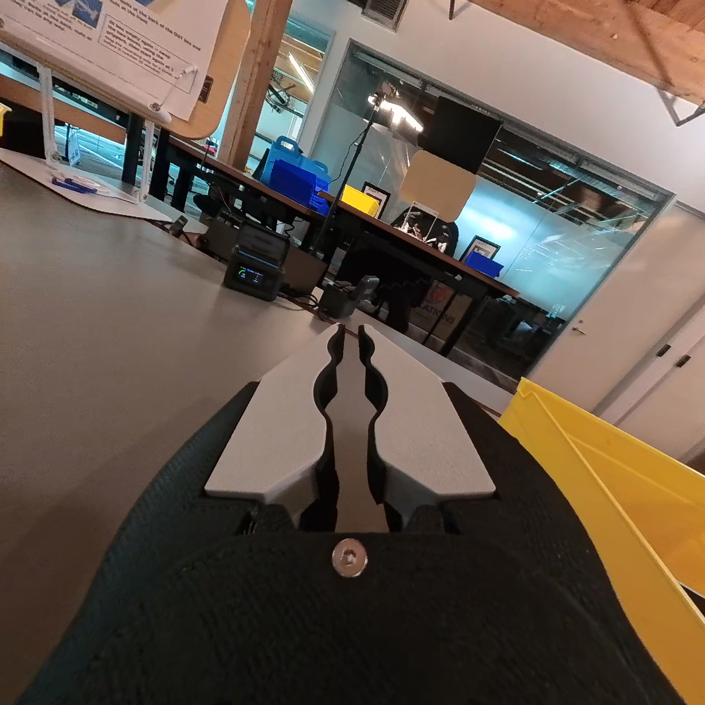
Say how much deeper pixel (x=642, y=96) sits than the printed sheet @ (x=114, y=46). approx. 235.7 cm
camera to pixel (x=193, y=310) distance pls approx. 32.1 cm
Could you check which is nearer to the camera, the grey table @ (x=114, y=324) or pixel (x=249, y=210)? the grey table @ (x=114, y=324)
